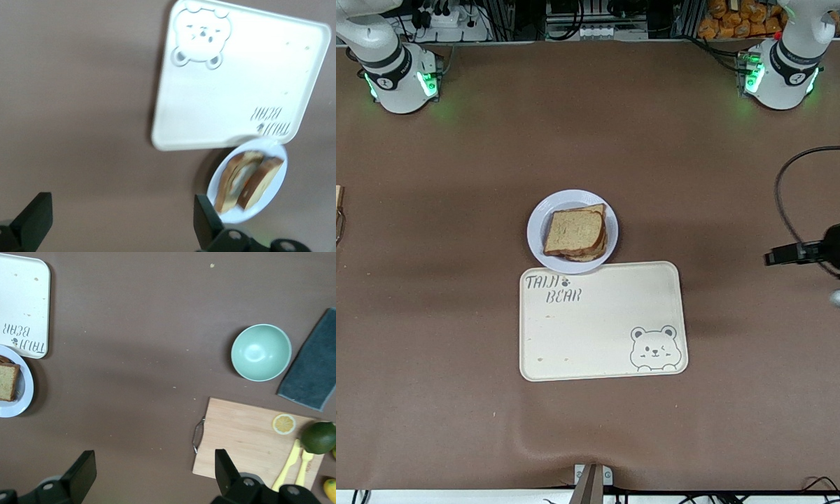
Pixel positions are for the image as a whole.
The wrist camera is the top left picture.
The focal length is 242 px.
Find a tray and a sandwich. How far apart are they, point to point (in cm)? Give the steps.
Tray: pixel (236, 76), depth ≈ 46.6 cm
Sandwich: pixel (249, 182), depth ≈ 50.6 cm
Difference in the image plane ≈ 22.1 cm
Depth difference = 50.6 − 46.6 = 4.0 cm
Total distance = √(difference in the image plane² + depth difference²) = √(22.1² + 4.0²) = 22.5 cm
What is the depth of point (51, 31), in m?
0.34
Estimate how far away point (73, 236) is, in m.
0.46
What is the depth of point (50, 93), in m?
0.36
